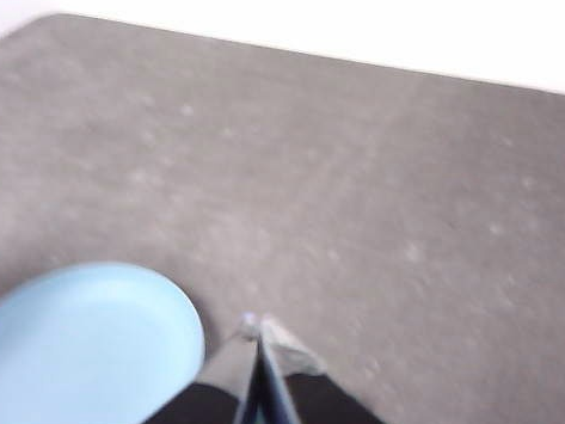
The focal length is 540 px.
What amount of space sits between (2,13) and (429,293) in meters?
0.933

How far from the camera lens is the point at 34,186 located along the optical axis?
613 mm

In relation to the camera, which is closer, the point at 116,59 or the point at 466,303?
the point at 466,303

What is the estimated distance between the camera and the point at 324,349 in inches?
17.34

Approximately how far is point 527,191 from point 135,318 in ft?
1.341

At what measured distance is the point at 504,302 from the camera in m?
0.467

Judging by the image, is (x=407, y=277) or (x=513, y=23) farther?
(x=513, y=23)

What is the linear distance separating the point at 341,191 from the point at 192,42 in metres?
0.429

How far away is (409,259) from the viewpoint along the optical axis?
50.6 cm

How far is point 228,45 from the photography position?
0.849 metres

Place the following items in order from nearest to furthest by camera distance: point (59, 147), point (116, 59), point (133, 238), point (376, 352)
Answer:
point (376, 352), point (133, 238), point (59, 147), point (116, 59)

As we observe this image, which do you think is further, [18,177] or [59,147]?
[59,147]

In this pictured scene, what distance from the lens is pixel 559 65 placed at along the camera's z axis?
675mm

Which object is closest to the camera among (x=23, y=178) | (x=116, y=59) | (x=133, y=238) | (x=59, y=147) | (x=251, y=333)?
(x=251, y=333)

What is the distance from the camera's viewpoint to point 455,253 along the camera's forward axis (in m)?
0.510

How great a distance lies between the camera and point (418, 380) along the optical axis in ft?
1.367

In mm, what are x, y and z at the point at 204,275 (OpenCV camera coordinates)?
(-73, 60, 504)

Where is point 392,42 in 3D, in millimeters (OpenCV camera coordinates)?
(148, -230, 747)

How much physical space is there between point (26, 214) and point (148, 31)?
44.8 cm

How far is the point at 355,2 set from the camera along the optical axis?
734 mm

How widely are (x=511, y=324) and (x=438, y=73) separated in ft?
1.349

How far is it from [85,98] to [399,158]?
0.440 metres

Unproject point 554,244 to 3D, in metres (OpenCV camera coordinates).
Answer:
(0.252, 0.030, 0.513)
